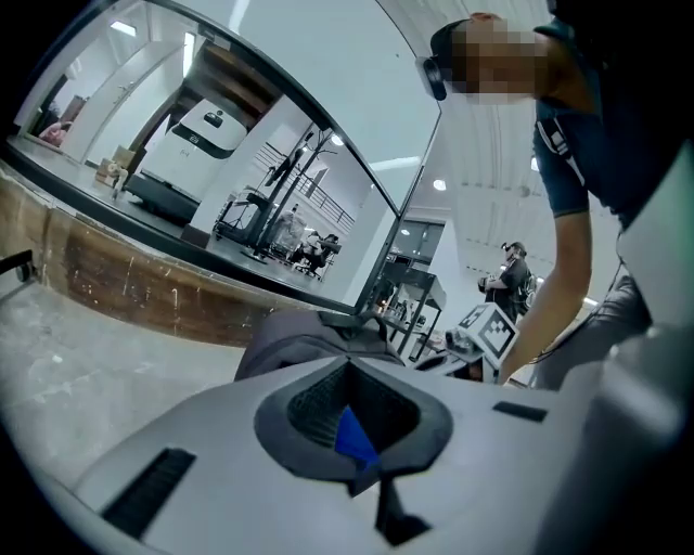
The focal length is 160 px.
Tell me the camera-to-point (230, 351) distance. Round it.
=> 2 feet
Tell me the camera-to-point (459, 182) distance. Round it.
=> 7 feet
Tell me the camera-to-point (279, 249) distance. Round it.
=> 11 feet
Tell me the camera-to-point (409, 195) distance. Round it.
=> 2 feet
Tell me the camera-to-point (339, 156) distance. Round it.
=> 18 feet
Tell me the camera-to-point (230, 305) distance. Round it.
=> 2 feet
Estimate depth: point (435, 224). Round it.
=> 22 feet
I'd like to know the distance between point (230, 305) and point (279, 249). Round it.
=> 10 feet
